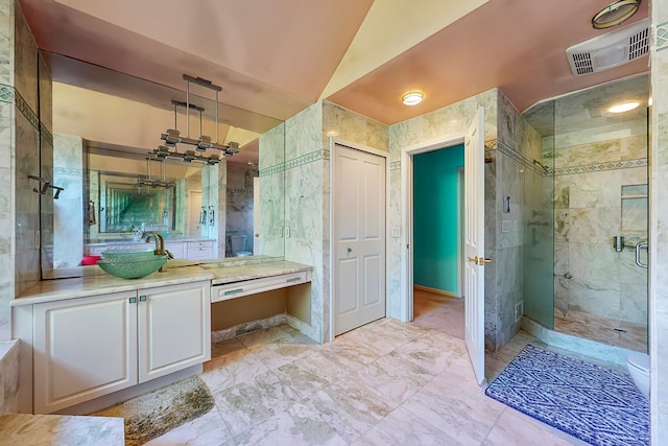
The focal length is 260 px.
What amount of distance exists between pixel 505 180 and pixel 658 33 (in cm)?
146

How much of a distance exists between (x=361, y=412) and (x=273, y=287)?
1.21 meters

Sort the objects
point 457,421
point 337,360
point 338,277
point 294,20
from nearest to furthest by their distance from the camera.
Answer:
1. point 457,421
2. point 294,20
3. point 337,360
4. point 338,277

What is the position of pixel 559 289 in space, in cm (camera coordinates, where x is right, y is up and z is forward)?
(279, -83, 317)

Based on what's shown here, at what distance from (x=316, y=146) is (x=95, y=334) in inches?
85.7

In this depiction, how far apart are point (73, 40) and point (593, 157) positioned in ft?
15.8

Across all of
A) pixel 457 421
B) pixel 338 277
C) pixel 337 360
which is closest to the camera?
pixel 457 421

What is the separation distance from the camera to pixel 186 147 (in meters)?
2.40

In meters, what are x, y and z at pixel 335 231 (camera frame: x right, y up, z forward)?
(0.02, -0.09, 2.63)

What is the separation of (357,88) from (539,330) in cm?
300

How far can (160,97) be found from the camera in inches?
89.2

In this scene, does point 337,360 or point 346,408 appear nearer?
point 346,408

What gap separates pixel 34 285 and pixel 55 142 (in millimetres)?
1033

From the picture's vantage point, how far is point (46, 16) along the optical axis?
145 centimetres

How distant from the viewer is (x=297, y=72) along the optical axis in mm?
2195

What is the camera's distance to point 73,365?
4.99ft

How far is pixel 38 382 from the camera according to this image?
1.42m

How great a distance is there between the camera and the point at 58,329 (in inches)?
58.0

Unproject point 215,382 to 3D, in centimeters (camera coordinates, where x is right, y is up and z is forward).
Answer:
(-89, -120, 193)

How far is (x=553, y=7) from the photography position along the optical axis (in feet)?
4.65

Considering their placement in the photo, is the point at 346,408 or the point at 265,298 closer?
the point at 346,408

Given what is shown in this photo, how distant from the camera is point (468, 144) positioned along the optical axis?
2.30 metres

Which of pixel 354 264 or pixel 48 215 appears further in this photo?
pixel 354 264
